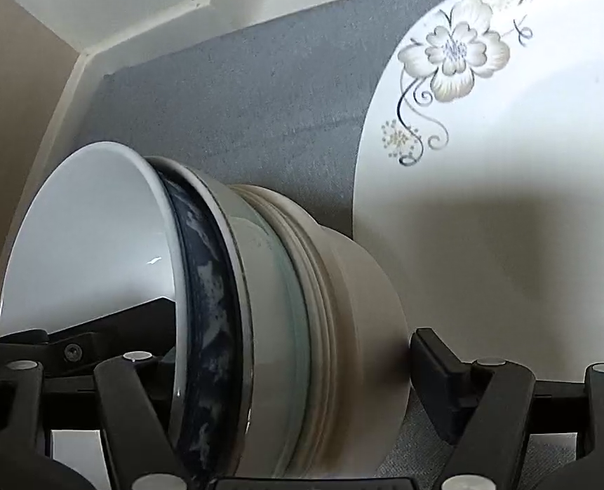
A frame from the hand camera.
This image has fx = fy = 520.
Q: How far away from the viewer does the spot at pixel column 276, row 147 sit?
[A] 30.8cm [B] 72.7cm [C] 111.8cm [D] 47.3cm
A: A
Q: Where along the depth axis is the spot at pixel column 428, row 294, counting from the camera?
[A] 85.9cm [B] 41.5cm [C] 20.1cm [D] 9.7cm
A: C
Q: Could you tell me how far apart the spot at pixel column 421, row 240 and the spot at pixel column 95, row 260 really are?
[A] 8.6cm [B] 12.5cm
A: B
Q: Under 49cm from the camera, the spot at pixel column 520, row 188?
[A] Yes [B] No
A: A
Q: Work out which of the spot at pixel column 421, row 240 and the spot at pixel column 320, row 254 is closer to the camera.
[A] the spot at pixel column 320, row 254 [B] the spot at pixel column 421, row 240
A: A
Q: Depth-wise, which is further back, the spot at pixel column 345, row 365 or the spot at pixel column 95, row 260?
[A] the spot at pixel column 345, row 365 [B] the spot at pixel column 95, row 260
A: B
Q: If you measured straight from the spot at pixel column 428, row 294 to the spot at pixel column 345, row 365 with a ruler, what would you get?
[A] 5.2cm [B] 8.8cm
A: B
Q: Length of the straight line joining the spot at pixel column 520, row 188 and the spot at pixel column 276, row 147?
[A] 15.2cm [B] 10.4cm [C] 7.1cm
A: A
